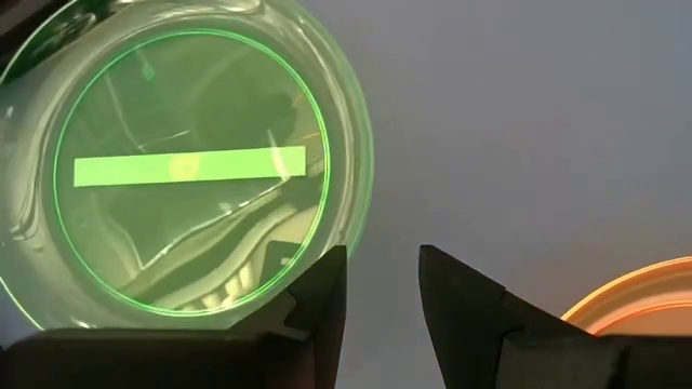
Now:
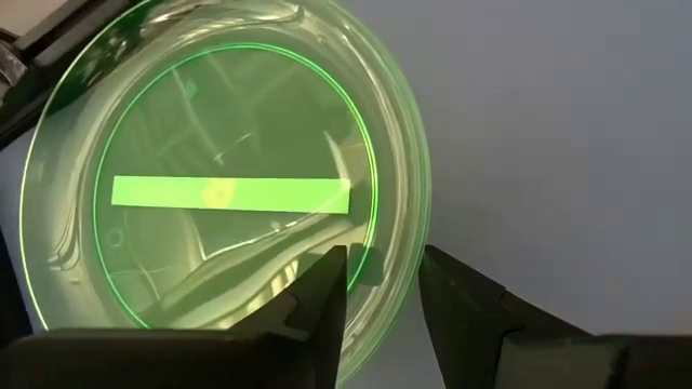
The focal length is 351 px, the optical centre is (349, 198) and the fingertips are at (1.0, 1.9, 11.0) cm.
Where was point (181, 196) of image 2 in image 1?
[144, 173]
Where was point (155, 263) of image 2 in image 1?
[125, 242]
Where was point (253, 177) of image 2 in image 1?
[214, 151]
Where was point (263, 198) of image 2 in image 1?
[228, 169]
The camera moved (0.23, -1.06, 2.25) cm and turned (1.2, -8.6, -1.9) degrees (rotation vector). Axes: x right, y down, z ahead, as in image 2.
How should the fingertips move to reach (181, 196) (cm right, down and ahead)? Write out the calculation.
Same point in image 1: (144, 173)
Lens distortion: small
Without the rotation = (144, 173) rotated by (-1.2, 8.6, 1.9) degrees = (210, 176)
Disparity in x = 210 - 181 = 29 px
Pixels from centre = 210 - 349 = -139 px
Depth = (focal length · move right - pixels from centre · move ahead) / disparity = (351 · 0.23 - (-139) · 2.25) / 29 = (80.73 - (-312.75)) / 29 = 393.48 / 29 = 13.6 cm
Right of the camera = (x - centre x) · depth / focal length = (181 - 349) · 13.6 / 351 = -6.5 cm
Down from the camera = (y - centre y) · depth / focal length = (196 - 198) · 13.6 / 351 = -0.1 cm
From the fingertips = (right, down, depth) - fingertips = (-6.5, -0.1, 13.6) - (1.0, 1.9, 11.0) = (-7.5, -2.0, 2.6) cm
Between the fingers? no
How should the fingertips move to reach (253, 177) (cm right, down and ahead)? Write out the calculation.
Same point in image 1: (214, 151)
Lens distortion: small
Without the rotation = (214, 151) rotated by (-1.2, 8.6, 1.9) degrees = (273, 157)
Disparity in x = 273 - 253 = 20 px
Pixels from centre = 273 - 349 = -76 px
Depth = (focal length · move right - pixels from centre · move ahead) / disparity = (351 · 0.23 - (-76) · 2.25) / 20 = (80.73 - (-171)) / 20 = 251.73 / 20 = 12.6 cm
Right of the camera = (x - centre x) · depth / focal length = (253 - 349) · 12.6 / 351 = -3.4 cm
Down from the camera = (y - centre y) · depth / focal length = (177 - 198) · 12.6 / 351 = -0.8 cm
From the fingertips = (right, down, depth) - fingertips = (-3.4, -0.8, 12.6) - (1.0, 1.9, 11.0) = (-4.4, -2.7, 1.6) cm
Between the fingers? no
